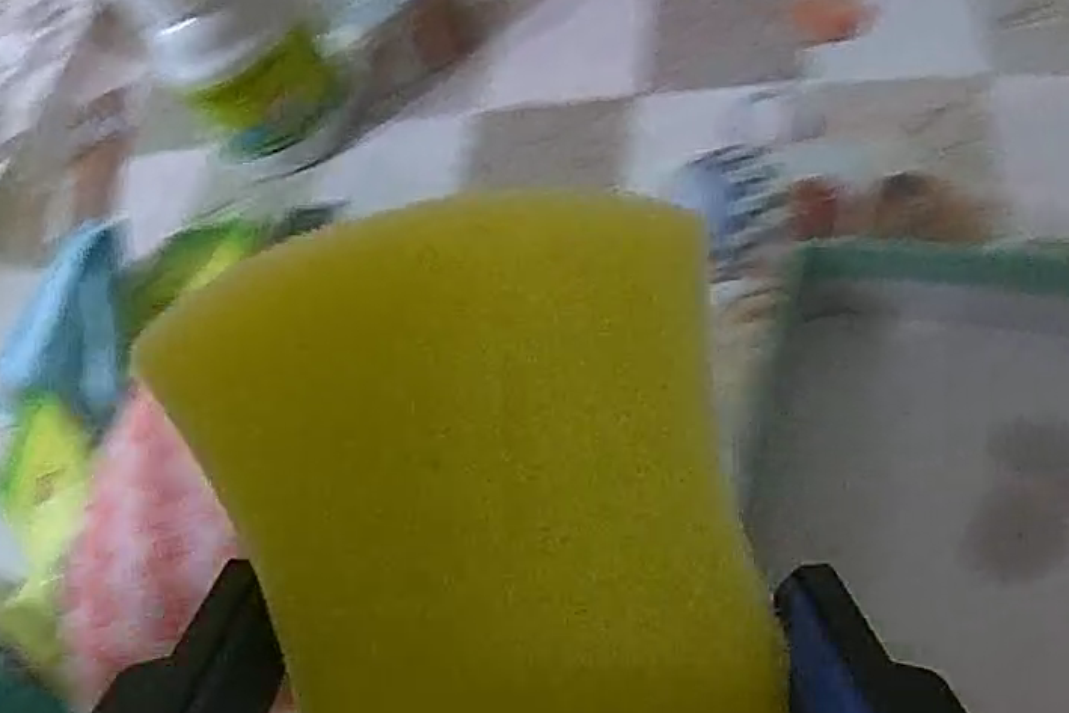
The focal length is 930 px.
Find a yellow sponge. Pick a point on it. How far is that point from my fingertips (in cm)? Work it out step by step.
Where the fingertips would meet: at (525, 584), depth ≈ 12.9 cm
Yellow sponge: at (447, 421), depth ≈ 10.6 cm
Ahead = object depth - fingertip depth = 10.6 - 12.9 = -2.3 cm
Right of the fingertips ≈ -0.9 cm
Down from the fingertips ≈ -2.6 cm
Straight-line distance = sqrt(ahead^2 + right^2 + down^2) = sqrt((-2.3)^2 + (-0.9)^2 + (-2.6)^2) = 3.6 cm
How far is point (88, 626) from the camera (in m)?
0.185
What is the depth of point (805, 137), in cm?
28.7
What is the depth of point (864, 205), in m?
0.268
